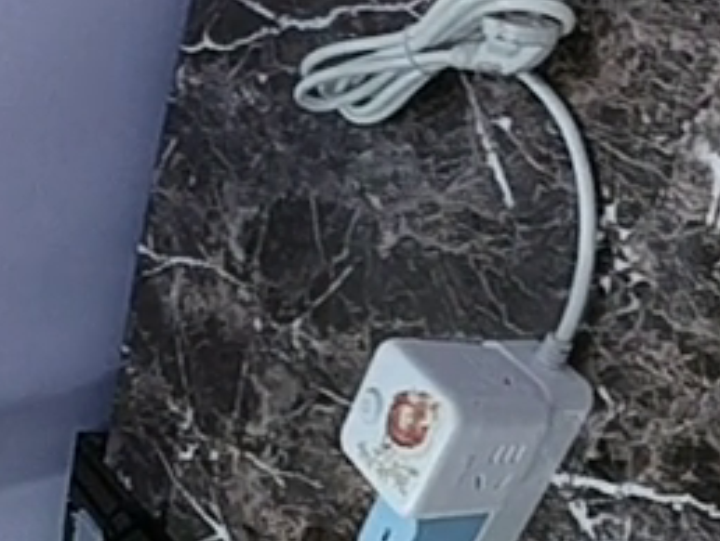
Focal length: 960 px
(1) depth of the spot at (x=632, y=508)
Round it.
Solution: approximately 0.39 m
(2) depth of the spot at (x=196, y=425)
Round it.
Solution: approximately 0.67 m
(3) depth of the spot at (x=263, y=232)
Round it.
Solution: approximately 0.61 m
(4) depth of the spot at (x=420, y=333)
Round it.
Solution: approximately 0.50 m
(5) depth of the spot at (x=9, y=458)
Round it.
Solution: approximately 0.78 m
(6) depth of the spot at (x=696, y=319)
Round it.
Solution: approximately 0.37 m
